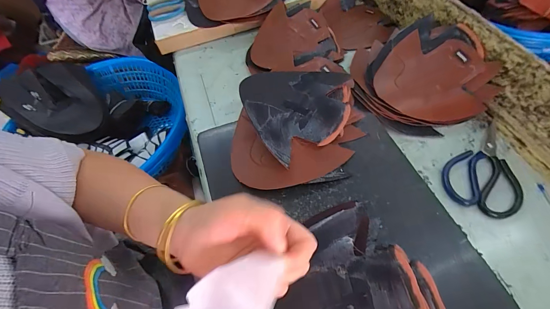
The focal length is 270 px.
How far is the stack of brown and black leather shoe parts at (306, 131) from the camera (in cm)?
43.4
